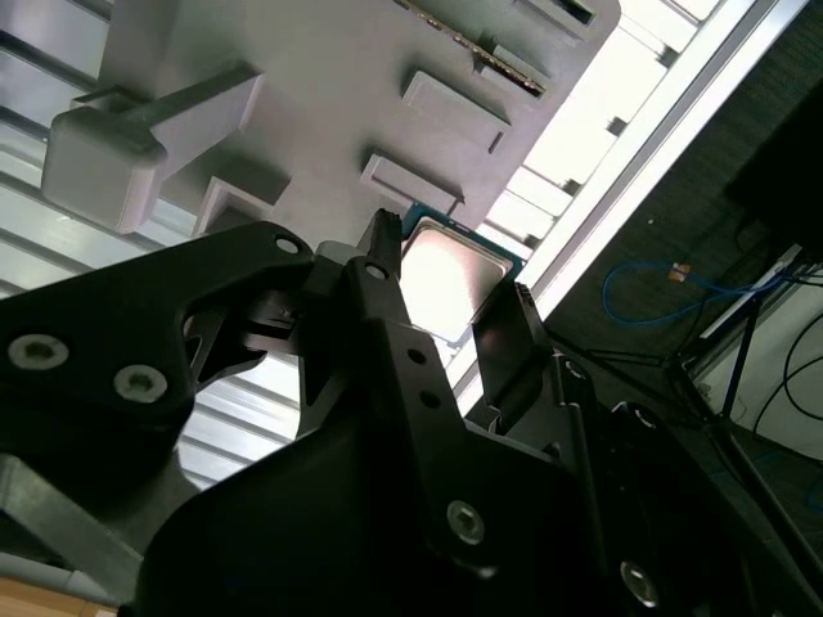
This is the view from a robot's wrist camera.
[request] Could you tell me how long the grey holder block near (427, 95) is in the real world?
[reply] 5.5 cm.
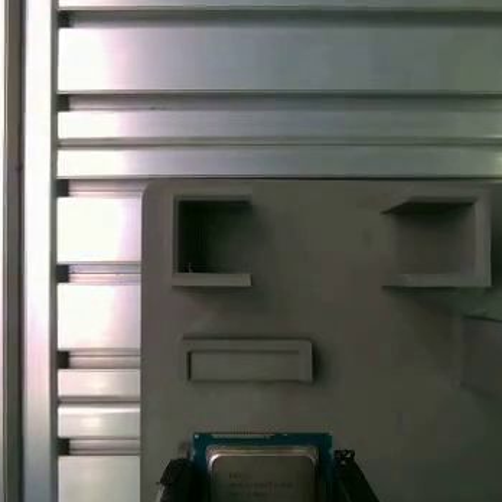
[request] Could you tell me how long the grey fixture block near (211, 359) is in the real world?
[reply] 5.6 cm.
